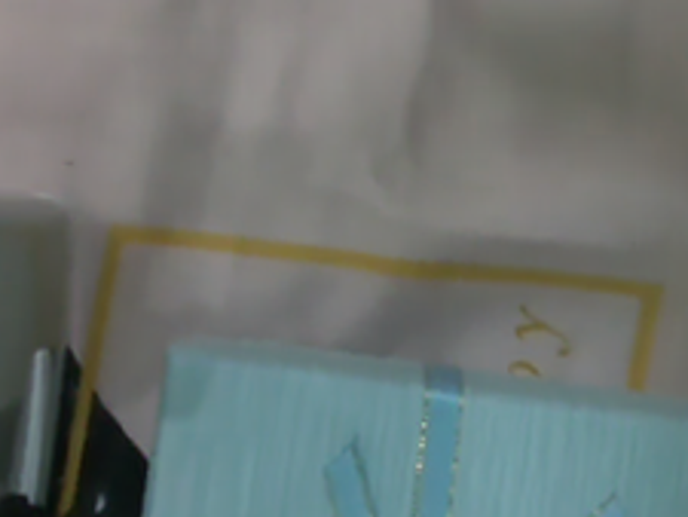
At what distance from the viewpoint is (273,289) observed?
423 millimetres

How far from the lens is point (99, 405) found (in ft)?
1.403

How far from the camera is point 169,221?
0.424 metres

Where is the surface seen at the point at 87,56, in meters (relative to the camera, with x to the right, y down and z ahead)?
(-0.078, -0.061, 0.423)

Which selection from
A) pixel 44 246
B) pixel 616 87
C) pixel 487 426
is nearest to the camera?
pixel 487 426

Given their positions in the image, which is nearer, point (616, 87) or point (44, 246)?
point (44, 246)

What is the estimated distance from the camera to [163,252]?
1.391 feet

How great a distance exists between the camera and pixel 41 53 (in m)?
0.423

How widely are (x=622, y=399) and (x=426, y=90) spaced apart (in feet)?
0.379

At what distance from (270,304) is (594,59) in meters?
0.124

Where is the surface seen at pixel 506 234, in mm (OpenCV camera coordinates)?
(49, -7, 419)

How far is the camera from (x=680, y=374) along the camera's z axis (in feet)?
1.375

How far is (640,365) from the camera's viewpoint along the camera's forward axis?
0.419 m

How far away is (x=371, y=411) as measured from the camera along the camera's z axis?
35.7 centimetres

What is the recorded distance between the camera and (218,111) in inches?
16.60

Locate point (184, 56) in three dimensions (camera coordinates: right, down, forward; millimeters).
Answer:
(-48, -61, 421)

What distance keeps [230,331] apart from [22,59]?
0.104 meters

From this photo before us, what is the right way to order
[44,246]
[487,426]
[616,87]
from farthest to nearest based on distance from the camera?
1. [616,87]
2. [44,246]
3. [487,426]

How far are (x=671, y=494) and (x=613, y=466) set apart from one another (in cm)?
1.6

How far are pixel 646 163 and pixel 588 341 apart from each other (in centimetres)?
5.7

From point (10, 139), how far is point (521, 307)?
0.536 feet
